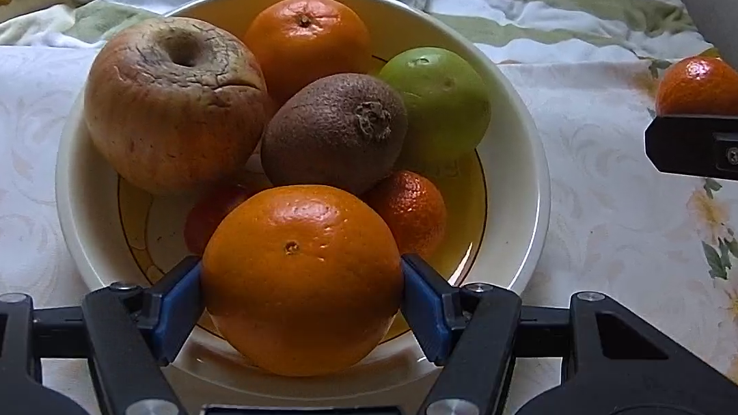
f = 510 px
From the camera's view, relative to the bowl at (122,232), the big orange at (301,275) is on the right.
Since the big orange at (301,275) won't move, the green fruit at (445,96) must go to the left in the image to meet it.
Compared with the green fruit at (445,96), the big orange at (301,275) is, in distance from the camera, closer.
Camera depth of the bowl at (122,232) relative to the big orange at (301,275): farther.
